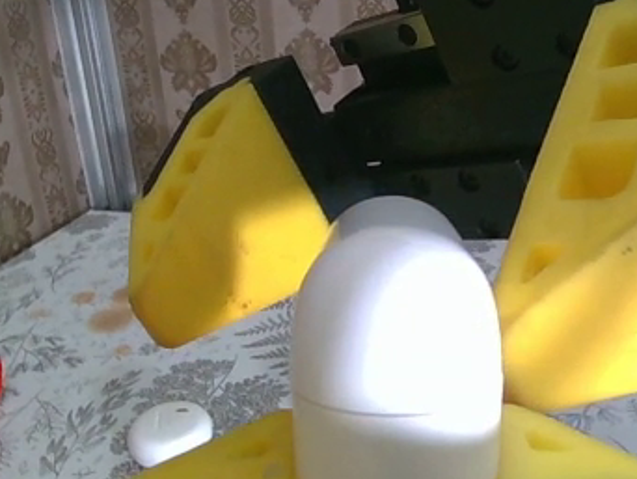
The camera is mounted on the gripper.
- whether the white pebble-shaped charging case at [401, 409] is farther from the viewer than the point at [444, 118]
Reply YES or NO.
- NO
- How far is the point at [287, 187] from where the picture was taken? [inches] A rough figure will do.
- Maybe 7 inches.
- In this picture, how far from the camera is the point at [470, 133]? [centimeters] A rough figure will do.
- Approximately 17 centimeters.
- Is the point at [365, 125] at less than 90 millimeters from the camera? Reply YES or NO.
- NO
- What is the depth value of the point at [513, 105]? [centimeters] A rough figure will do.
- About 16 centimeters.
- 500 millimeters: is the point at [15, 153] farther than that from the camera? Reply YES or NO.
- YES
